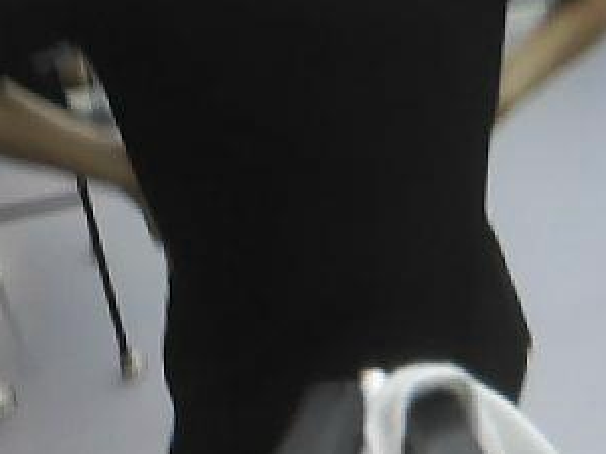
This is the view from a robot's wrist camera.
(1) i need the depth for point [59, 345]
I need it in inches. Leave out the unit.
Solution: 132.0
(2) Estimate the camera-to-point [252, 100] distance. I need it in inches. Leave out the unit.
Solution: 33.3
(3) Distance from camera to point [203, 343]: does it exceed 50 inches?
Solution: No.
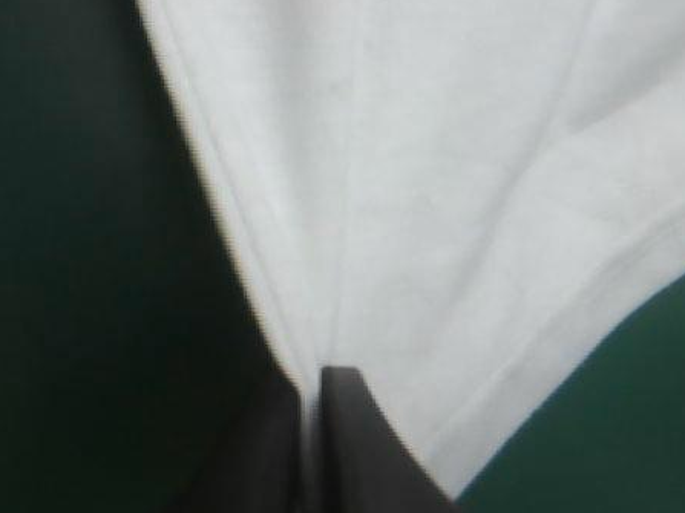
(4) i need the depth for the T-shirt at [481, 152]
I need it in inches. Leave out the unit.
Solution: 7.0
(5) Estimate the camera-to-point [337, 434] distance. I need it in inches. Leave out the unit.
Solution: 3.7
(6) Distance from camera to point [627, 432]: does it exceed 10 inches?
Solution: No.
